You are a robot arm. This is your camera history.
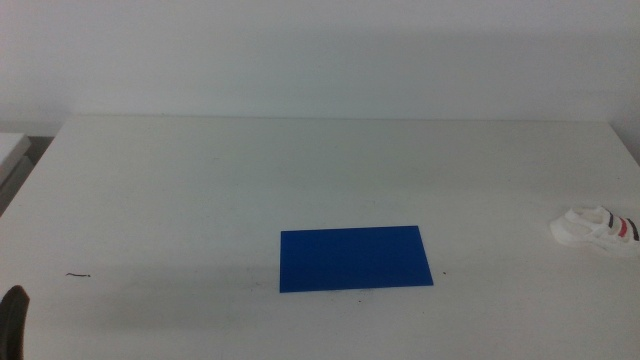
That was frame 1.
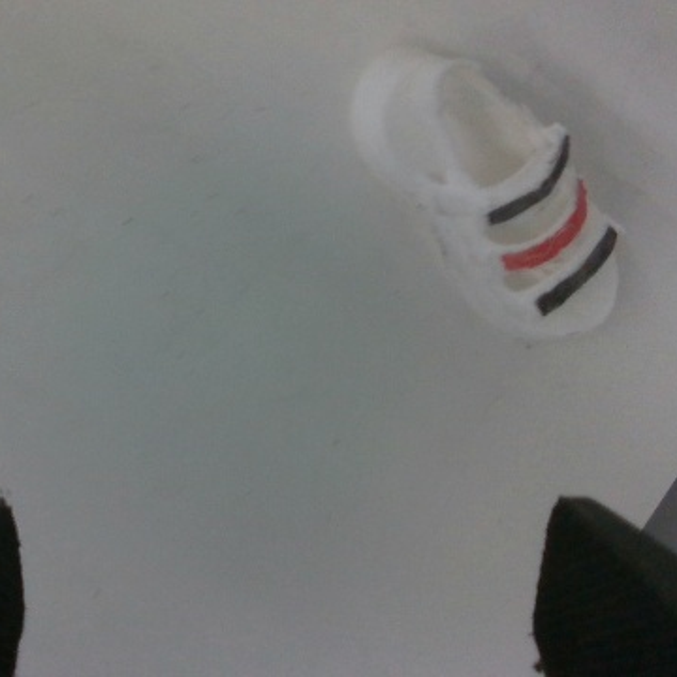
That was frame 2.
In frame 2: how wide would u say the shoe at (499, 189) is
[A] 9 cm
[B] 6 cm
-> [B]
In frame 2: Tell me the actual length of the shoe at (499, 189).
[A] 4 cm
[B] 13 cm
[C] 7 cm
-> [B]
